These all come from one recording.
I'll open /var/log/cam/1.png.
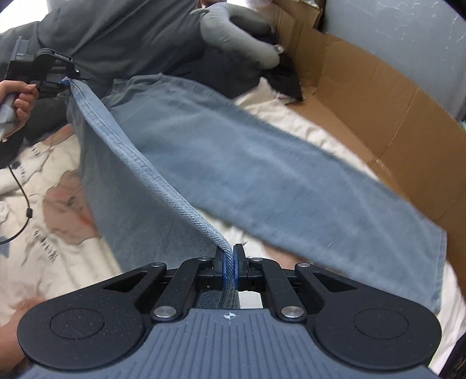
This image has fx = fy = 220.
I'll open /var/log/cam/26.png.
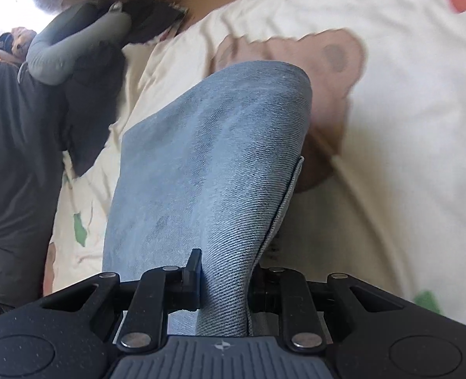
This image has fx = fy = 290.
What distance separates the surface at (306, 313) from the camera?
7.2cm
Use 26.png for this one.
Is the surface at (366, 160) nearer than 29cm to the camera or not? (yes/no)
yes
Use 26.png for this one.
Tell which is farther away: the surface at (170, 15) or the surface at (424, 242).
the surface at (170, 15)
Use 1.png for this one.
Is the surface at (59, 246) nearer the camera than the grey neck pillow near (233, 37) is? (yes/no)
yes
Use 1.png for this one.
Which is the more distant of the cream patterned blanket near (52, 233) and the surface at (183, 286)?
the cream patterned blanket near (52, 233)
